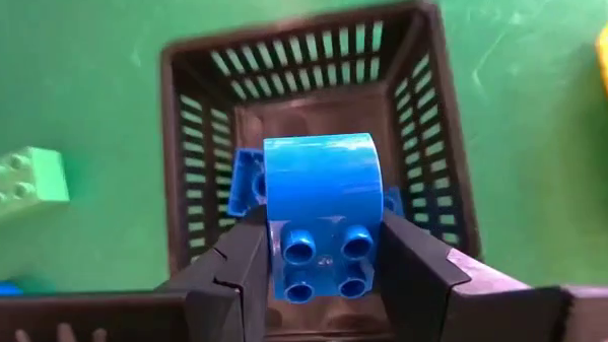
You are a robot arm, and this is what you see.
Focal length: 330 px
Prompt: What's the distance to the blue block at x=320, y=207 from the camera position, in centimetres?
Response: Somewhere near 9 cm.

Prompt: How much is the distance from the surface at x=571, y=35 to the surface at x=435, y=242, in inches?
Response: I'd say 6 in.

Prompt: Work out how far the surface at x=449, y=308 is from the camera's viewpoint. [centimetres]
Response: The surface at x=449, y=308 sits about 6 cm away.

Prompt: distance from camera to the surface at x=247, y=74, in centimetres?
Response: Roughly 15 cm from the viewpoint.

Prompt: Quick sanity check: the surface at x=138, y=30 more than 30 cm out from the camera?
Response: No

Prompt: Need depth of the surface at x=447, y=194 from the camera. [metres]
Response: Somewhere near 0.12 m.

